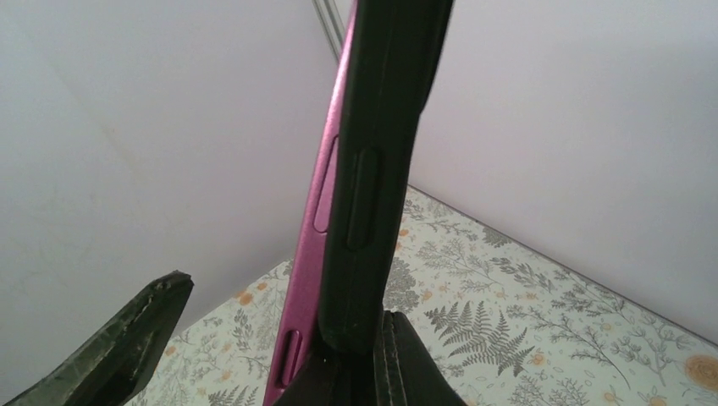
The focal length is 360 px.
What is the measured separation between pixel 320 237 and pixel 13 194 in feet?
2.369

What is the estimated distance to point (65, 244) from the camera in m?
0.618

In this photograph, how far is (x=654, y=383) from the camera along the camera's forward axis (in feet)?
1.284

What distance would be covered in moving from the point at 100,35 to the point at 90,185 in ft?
0.782

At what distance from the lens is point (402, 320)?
87mm

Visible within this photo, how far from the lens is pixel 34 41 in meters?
0.507

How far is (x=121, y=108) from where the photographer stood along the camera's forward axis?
58.6cm

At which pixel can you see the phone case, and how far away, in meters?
[385,101], 0.054 meters

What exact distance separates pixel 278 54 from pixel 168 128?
0.784 feet

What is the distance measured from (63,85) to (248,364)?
20.34 inches

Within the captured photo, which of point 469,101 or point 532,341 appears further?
point 469,101

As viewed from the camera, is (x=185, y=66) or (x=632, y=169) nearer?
(x=632, y=169)

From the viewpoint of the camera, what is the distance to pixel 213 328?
2.276ft

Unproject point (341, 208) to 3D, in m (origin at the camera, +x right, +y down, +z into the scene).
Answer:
(-0.003, 0.000, 0.060)

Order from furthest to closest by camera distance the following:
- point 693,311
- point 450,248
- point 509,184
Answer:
point 450,248 > point 509,184 > point 693,311

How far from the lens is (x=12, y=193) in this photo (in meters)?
0.557

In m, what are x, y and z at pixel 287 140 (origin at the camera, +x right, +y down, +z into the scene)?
(-0.150, -0.134, 0.747)

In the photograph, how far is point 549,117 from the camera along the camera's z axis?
1.358 feet
